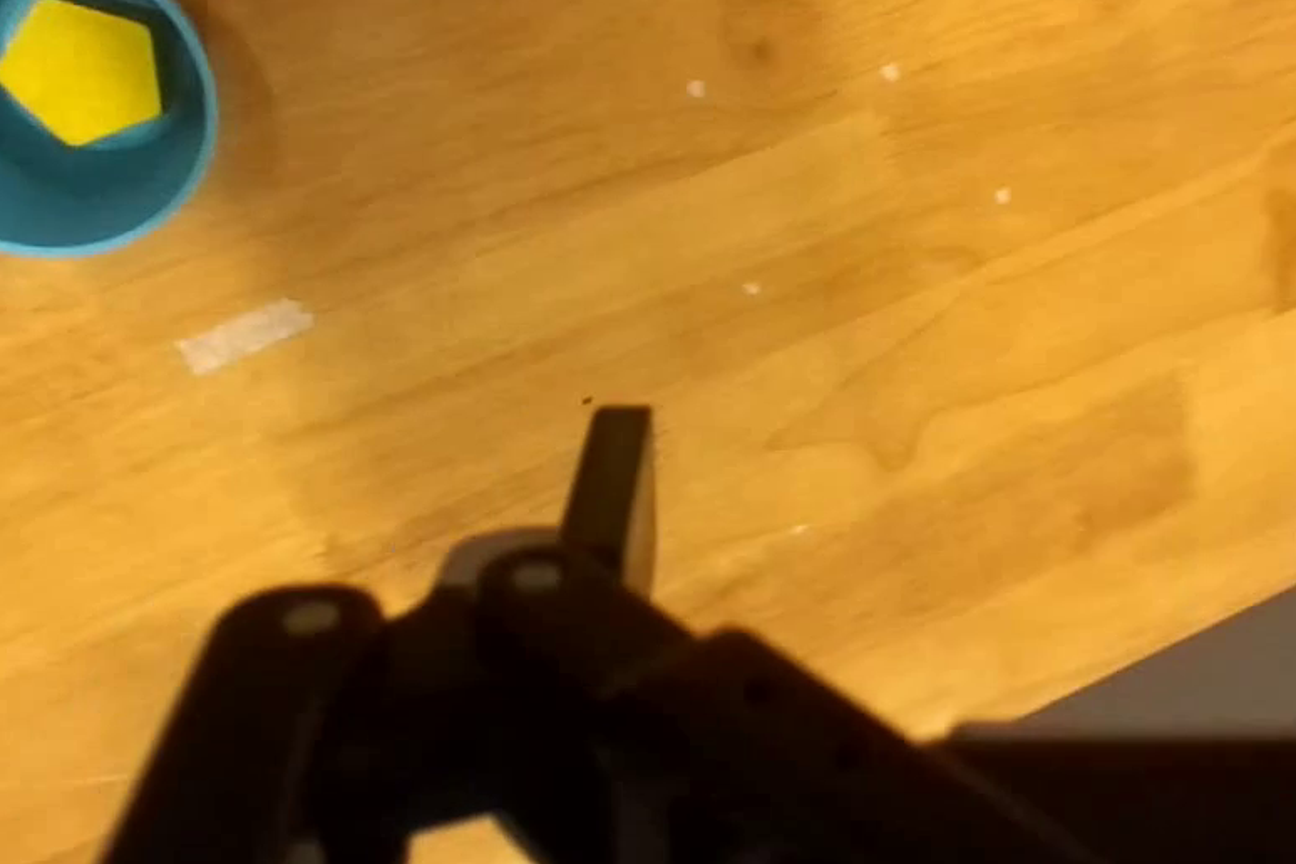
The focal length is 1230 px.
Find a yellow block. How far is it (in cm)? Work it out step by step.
Location: (82, 69)
Edge pixels: (61, 142), (105, 10)
Apparent span = √((105 - 61)² + (142 - 10)²) = 139 px
Actual span ≈ 4.1 cm
Depth = focal length · actual span / apparent span = 1230 · 4.1 / 139 = 36.3 cm
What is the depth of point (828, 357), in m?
0.470
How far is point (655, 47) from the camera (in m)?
0.412
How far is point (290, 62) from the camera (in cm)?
38.0
